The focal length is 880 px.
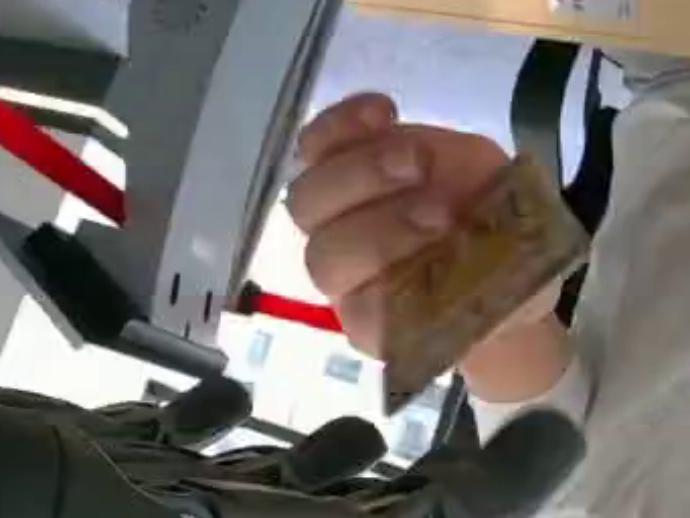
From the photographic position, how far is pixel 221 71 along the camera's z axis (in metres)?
1.324

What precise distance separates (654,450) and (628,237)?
0.668 ft

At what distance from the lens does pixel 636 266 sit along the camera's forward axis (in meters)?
0.826

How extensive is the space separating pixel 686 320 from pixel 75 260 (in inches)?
32.07

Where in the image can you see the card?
(480, 270)

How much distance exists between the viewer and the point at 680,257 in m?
0.791

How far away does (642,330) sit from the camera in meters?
0.796

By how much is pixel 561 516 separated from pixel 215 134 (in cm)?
80.5

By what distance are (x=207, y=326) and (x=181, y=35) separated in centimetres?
46.5

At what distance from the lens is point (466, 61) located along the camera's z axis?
241.6 cm

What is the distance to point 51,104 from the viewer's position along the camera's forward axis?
326.7 cm

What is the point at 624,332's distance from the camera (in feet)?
2.661

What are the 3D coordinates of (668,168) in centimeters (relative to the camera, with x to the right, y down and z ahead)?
(31.0, -8.6, 83.5)

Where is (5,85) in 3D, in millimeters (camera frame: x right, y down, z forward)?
(-1286, -656, 3288)

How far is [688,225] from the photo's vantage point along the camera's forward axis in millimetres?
797
